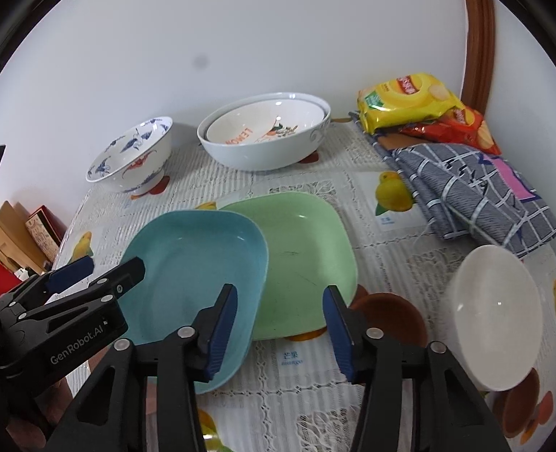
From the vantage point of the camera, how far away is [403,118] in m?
0.28

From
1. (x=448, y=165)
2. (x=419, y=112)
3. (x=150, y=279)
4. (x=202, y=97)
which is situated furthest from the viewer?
(x=202, y=97)

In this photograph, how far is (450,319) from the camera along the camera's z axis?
0.343 ft

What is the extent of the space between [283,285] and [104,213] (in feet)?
1.15

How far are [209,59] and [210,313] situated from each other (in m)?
0.41

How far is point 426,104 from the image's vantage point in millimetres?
252

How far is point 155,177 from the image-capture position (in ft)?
1.07

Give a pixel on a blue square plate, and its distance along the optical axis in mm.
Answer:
[192, 276], 172 mm

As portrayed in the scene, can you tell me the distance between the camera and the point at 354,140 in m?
0.34

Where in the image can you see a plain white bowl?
(495,316)

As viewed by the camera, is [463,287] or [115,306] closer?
[115,306]

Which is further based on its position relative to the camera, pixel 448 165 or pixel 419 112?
pixel 419 112

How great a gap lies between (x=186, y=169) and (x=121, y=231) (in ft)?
0.50

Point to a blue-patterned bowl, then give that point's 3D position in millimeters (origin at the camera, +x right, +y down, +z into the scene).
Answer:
(133, 160), at (-195, -90, 248)

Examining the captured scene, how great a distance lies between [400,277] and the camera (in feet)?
0.60

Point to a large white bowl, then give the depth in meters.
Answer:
(267, 149), 0.245 meters

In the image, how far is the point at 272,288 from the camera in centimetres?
19.7

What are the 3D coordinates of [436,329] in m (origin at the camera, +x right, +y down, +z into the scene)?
(0.142, 0.091, 0.146)

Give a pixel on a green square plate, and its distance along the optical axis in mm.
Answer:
(304, 254), 216 mm

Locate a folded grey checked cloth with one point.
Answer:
(470, 193)

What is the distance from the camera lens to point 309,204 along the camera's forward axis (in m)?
0.23

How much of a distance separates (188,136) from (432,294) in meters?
0.48

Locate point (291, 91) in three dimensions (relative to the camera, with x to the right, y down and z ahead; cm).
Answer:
(2.6, -25.7, 37.0)
